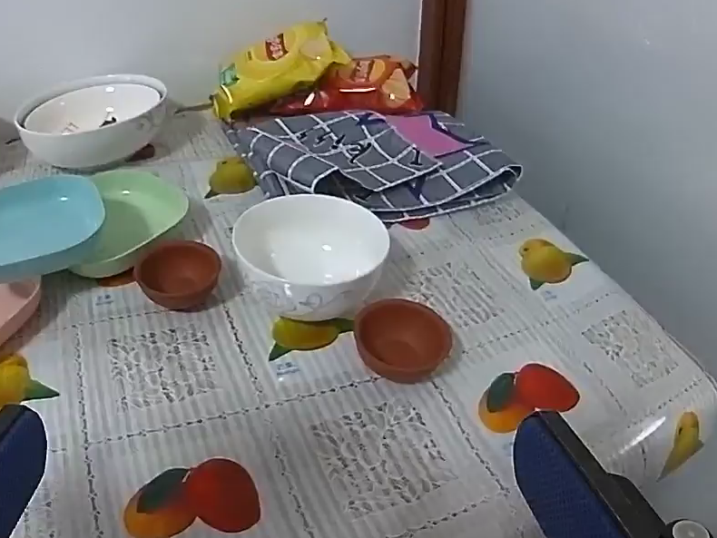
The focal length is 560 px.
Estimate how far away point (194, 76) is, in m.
0.78
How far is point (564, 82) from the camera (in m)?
0.63
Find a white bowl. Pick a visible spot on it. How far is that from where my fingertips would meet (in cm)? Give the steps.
Where the fingertips would meet: at (285, 407), depth ≈ 12.9 cm
White bowl: at (312, 254), depth ≈ 47.4 cm
Ahead = object depth − fingertip depth = 47.4 − 12.9 = 34.5 cm
Right of the fingertips ≈ 2.5 cm
Down from the fingertips ≈ -3.5 cm
Straight-line distance = √(ahead² + right² + down²) = √(34.5² + 2.5² + (-3.5)²) = 34.8 cm
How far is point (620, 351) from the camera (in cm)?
39.7
